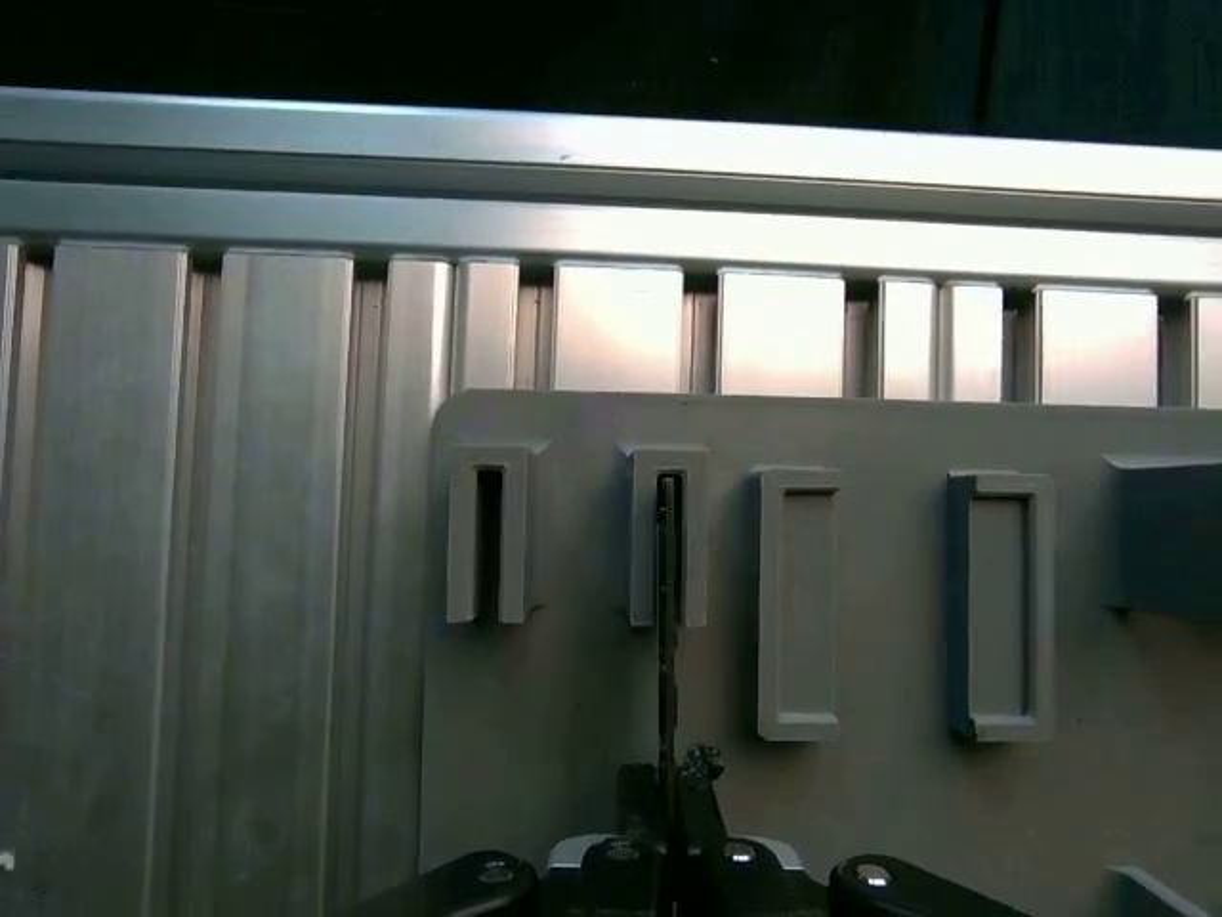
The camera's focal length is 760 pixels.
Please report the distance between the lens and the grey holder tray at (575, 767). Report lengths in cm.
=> ~17.0 cm
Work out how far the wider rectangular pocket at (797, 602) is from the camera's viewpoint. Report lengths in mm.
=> ~165 mm
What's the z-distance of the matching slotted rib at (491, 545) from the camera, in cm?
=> ~16.0 cm
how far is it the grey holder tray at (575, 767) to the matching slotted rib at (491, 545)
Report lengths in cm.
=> ~5.5 cm
